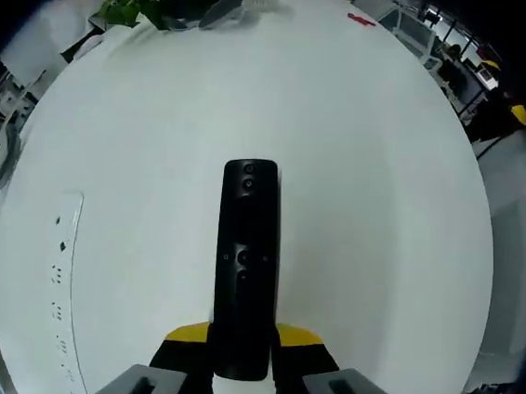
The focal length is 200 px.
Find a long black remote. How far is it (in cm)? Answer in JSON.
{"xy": [242, 329], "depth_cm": 10.2}
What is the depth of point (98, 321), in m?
0.129
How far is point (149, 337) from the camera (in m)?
0.127
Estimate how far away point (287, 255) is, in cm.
13.5
